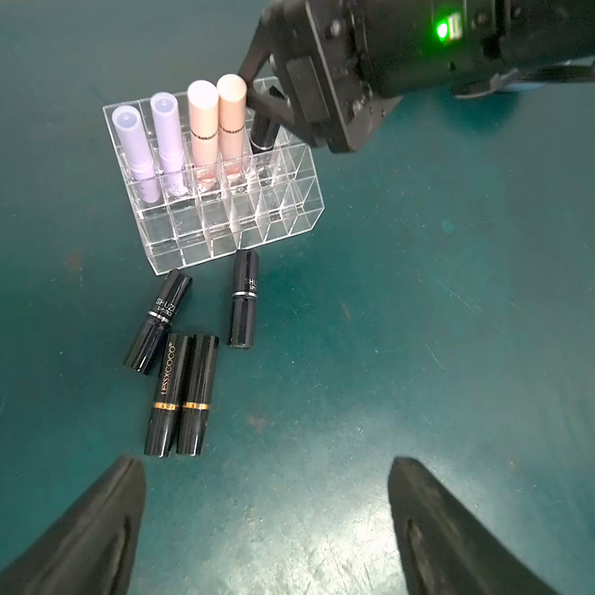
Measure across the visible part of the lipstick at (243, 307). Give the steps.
Actual span ≈ 7.7 cm
Edges: (241, 348), (247, 249)
Span in the image = √((247 - 241)² + (348 - 249)²) = 99 px
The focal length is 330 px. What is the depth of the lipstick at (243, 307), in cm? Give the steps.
Distance = focal length × actual span / span in the image = 330 × 7.7 / 99 = 25.7 cm
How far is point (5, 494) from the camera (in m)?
0.218
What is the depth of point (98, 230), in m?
0.277
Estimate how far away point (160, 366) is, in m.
0.254
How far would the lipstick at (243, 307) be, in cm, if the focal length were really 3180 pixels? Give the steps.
Distance = focal length × actual span / span in the image = 3180 × 7.7 / 99 = 247.3 cm
